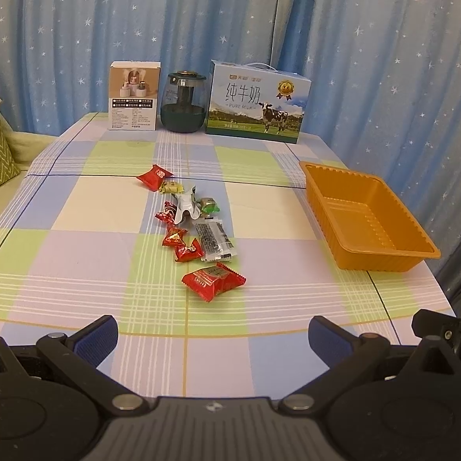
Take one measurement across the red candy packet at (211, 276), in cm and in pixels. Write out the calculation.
Physical size ≈ 3.5 cm
Edge pixels: (207, 267), (220, 293)
Size in pixels = sqrt((220 - 207)^2 + (293 - 267)^2) = 29 px
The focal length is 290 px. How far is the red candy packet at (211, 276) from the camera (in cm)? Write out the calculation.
Distance from the camera = focal length * physical size / size in pixels = 290 * 3.5 / 29 = 35.0 cm
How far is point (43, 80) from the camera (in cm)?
101.7
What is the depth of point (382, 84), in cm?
78.3
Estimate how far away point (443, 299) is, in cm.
40.4
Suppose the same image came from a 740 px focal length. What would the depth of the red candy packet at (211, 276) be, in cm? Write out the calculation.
Distance from the camera = focal length * physical size / size in pixels = 740 * 3.5 / 29 = 89.3 cm
